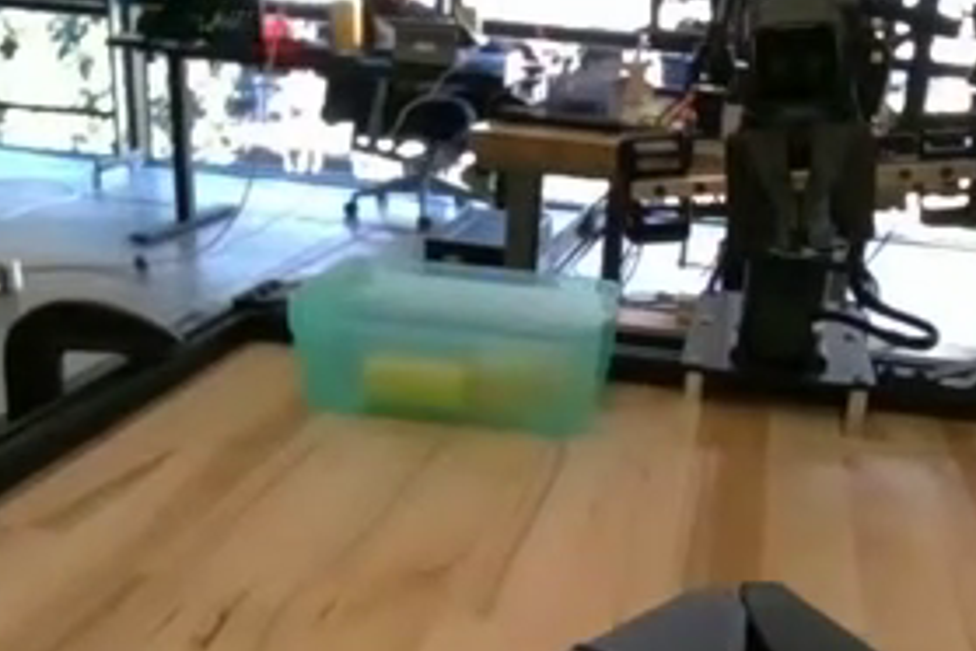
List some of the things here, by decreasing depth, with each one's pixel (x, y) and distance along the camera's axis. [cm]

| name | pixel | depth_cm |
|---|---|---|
| black standing desk | [176, 57] | 415.4 |
| computer monitor | [439, 43] | 368.4 |
| black office chair | [421, 127] | 368.4 |
| wooden workbench | [522, 159] | 196.3 |
| yellow block | [393, 383] | 66.0 |
| yellow block | [508, 386] | 65.6 |
| clear plastic bin | [439, 344] | 65.1 |

